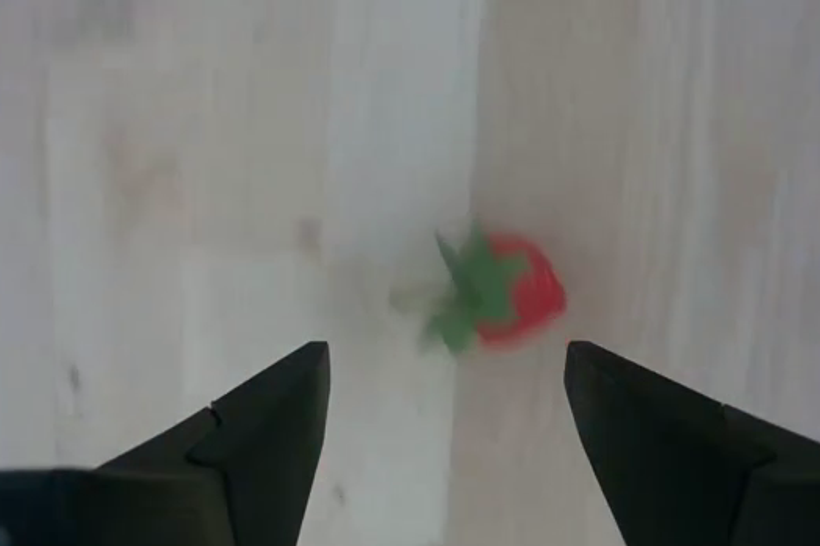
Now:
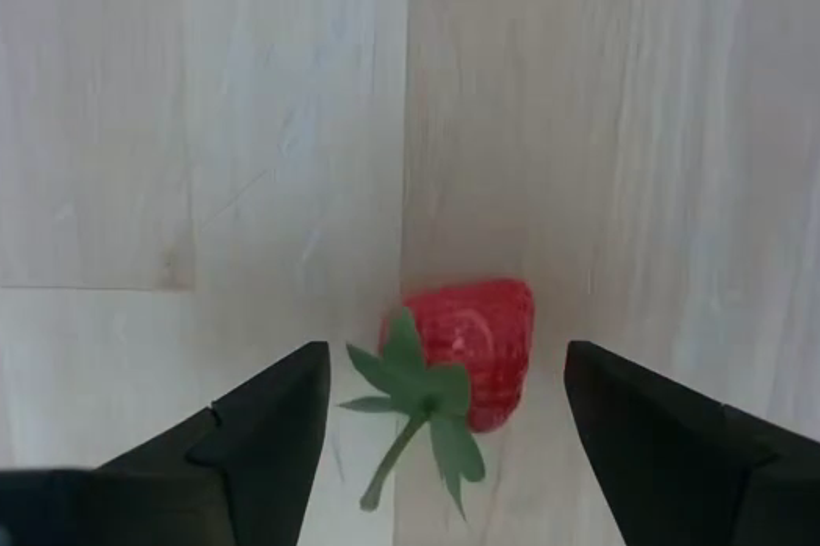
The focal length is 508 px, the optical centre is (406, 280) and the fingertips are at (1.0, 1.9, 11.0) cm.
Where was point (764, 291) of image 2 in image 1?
[743, 277]
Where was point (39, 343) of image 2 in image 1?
[212, 293]
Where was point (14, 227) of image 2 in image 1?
[206, 209]
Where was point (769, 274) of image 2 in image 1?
[746, 264]
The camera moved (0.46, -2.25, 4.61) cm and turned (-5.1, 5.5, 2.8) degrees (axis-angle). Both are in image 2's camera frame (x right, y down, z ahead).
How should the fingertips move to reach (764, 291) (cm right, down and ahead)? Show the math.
Match in image 1: (743, 277)
Lens distortion: small
Corrected for the turn = (743, 277) rotated by (5.1, -5.5, -2.8) degrees = (677, 219)
Shift in x = 677 - 764 = -87 px
Pixels from centre = 677 - 406 = 271 px
Depth = (focal length × move right - pixels from centre × move ahead) / shift = (508 × 0.46 - 271 × 4.61) / (-87) = (233.68 - 1249.31) / (-87) = -1015.63 / (-87) = 11.7 cm
Right of the camera = (x - centre x) × depth / focal length = (764 - 406) × 11.7 / 508 = 8.2 cm
Down from the camera = (y - centre y) × depth / focal length = (291 - 280) × 11.7 / 508 = 0.3 cm
Offset = (right, down, depth) - fingertips = (8.2, 0.3, 11.7) - (1.0, 1.9, 11.0) = (7.2, -1.6, 0.7) cm
Between the fingers? no
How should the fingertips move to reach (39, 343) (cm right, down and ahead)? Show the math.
Match in image 1: (212, 293)
Lens distortion: small
Corrected for the turn = (212, 293) rotated by (5.1, -5.5, -2.8) degrees = (153, 258)
Shift in x = 153 - 39 = 114 px
Pixels from centre = 153 - 406 = -253 px
Depth = (focal length × move right - pixels from centre × move ahead) / shift = (508 × 0.46 - (-253) × 4.61) / 114 = (233.68 - (-1166.33)) / 114 = 1400.01 / 114 = 12.3 cm
Right of the camera = (x - centre x) × depth / focal length = (39 - 406) × 12.3 / 508 = -8.9 cm
Down from the camera = (y - centre y) × depth / focal length = (343 - 280) × 12.3 / 508 = 1.5 cm
Offset = (right, down, depth) - fingertips = (-8.9, 1.5, 12.3) - (1.0, 1.9, 11.0) = (-9.9, -0.4, 1.3) cm
Between the fingers? no
